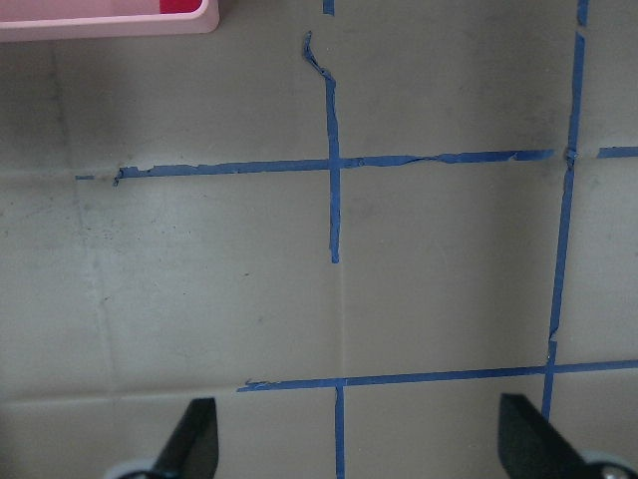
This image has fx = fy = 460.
From the viewpoint of this photo, the surface at (x=371, y=57) is 17.0 inches away.
Measured from the camera, the surface at (x=195, y=353) is 19.6 inches away.
Depth comparison of the surface at (x=271, y=86) and the surface at (x=492, y=461): the farther is the surface at (x=492, y=461).
Of the surface at (x=230, y=317) and the surface at (x=78, y=20), the one in front from the camera's view is the surface at (x=78, y=20).
